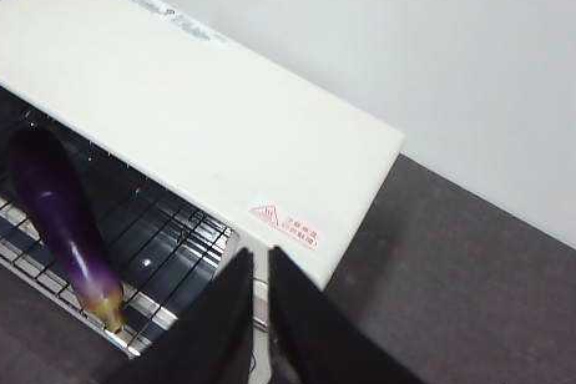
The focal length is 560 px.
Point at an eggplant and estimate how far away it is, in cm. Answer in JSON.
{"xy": [62, 211], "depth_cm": 44.0}
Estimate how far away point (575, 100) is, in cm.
69.6
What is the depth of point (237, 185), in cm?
39.8
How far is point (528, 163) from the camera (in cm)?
76.4
